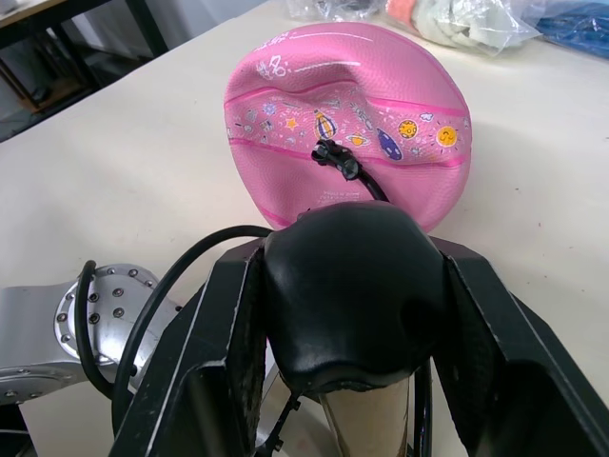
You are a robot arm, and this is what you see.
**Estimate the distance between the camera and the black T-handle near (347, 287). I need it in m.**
Roughly 0.070 metres

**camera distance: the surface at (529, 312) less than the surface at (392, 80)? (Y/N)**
Y

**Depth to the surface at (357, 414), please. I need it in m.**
Roughly 0.090 metres

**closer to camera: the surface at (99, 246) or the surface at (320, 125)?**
The surface at (320, 125)

